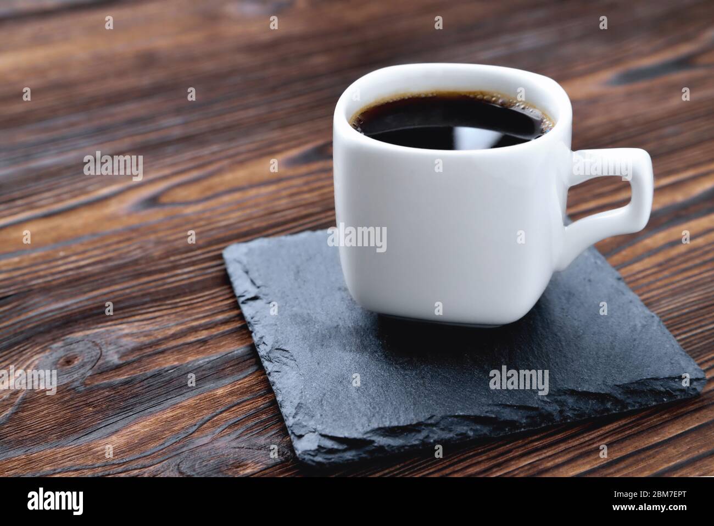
(1) Would you say the spot at (586, 299) sits under 30 inches away from the camera? (yes/no)
Solution: yes
(2) If you measured straight from the spot at (351, 198) to the black slate coaster seen at (441, 356) with a ruler, what would you get? I need it in inches. Round it.
Solution: 2
(3) Guess how far the white ceramic cup seen at (470, 203) is from the lens. I need it in inches. Round it.
Solution: 12
(4) I want to know how far the coffee cup handle seen at (618, 215) is from the camera. I need it in inches. Round it.
Solution: 13
(5) Is the black slate coaster seen at (441, 356) out past 6 inches from the camera? (yes/no)
Solution: yes
